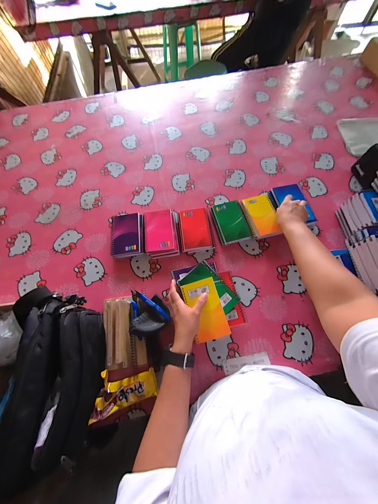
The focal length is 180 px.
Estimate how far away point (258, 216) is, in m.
0.530
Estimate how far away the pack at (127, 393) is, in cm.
38.7
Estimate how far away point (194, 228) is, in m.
0.528
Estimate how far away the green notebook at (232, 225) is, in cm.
54.3
